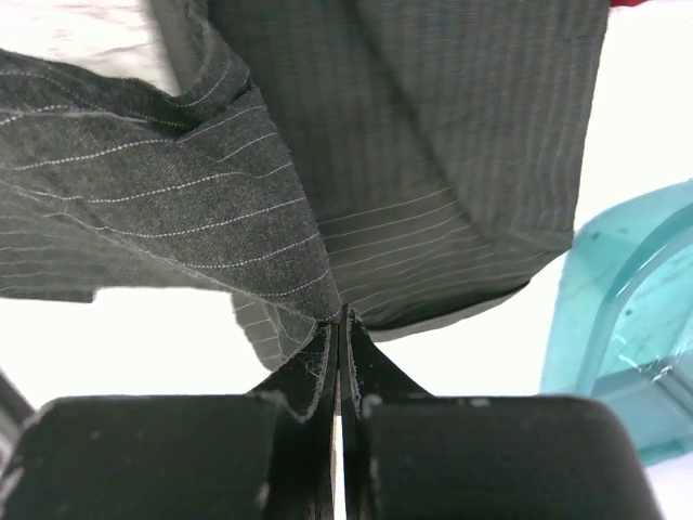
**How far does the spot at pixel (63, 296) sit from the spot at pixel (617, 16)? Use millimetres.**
409 millimetres

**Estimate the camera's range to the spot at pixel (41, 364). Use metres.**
0.313 metres

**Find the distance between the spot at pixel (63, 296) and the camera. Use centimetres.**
28.5 centimetres

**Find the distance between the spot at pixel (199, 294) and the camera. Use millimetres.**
310 millimetres

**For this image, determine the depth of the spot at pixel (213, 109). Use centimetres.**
20.8 centimetres

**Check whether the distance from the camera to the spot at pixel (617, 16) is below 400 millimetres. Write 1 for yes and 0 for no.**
1

